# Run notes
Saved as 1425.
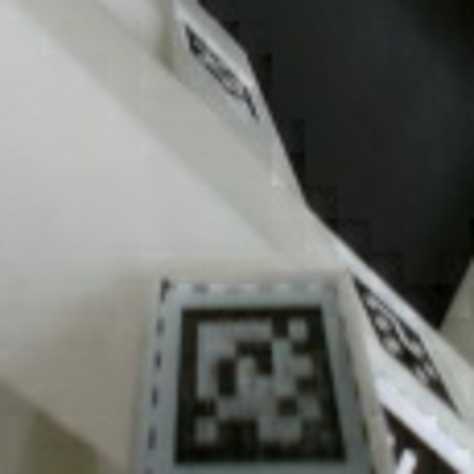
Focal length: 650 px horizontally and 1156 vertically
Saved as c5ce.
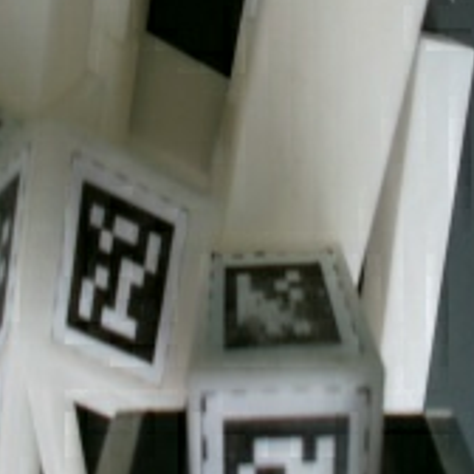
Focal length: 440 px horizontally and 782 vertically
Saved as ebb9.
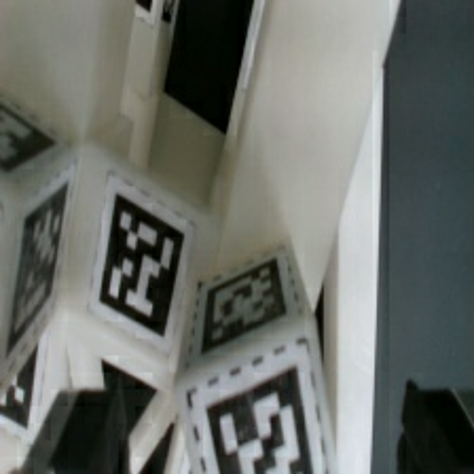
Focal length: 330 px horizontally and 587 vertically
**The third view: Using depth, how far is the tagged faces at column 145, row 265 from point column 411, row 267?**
~0.171 metres.

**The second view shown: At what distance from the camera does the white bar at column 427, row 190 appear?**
~0.165 metres.

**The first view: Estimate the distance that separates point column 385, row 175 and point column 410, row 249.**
~0.019 metres.

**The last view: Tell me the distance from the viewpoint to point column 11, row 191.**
~0.069 metres.

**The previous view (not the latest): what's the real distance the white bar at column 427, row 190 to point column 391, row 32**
~0.088 metres.

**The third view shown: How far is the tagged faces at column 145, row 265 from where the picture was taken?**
~0.098 metres.

